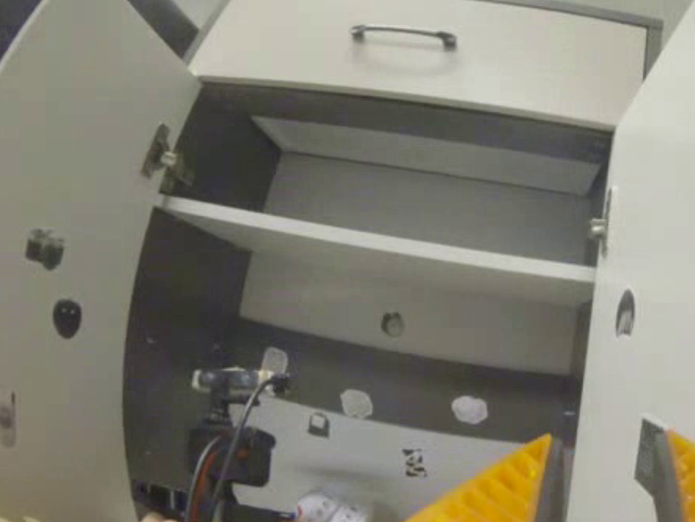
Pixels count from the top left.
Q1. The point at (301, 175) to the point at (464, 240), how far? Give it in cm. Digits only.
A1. 27.8

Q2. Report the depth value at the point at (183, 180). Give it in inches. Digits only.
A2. 22.7

